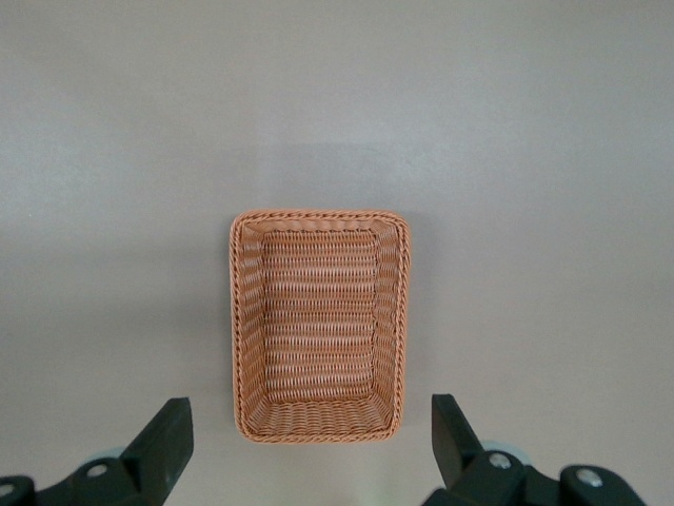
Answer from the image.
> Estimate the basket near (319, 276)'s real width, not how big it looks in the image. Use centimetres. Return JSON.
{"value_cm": 24.0}
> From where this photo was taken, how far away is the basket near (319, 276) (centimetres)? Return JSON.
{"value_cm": 61.0}
